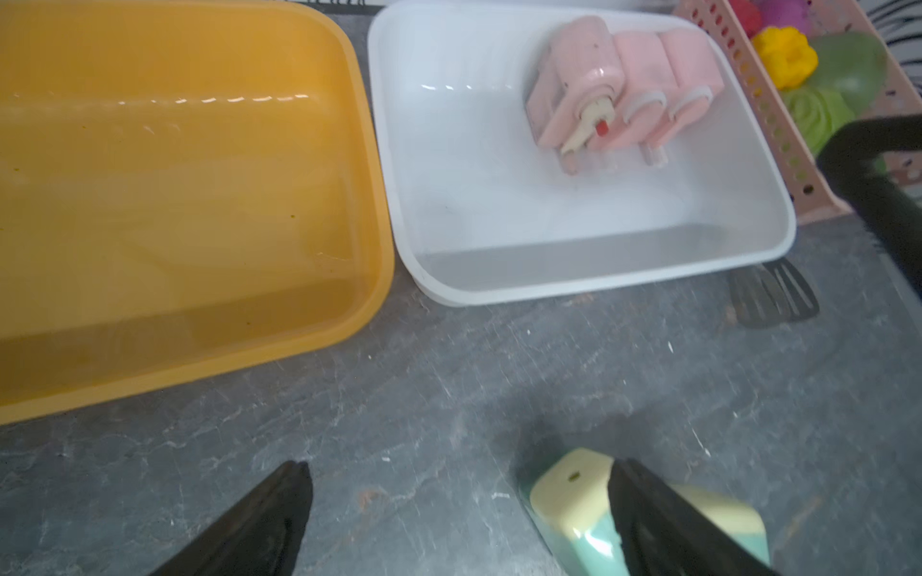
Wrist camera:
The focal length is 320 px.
L/R offset to the green sharpener at column 564, row 498 from the tips? Measure in mm.
Right by 65 millimetres
How would you describe where the yellow tub at column 175, row 199 is, relative to the fingers, on all three gripper axes? Measure in mm.
Left by 224 millimetres / up by 33 millimetres / forward by 197 millimetres
Looking at the wrist feed, should the fingers be moved up or down to point at the green sharpener at column 564, row 498?
Down
What is the remaining forward travel for the fingers to reach the green sharpener at column 564, row 498? Measure in mm.
57 millimetres
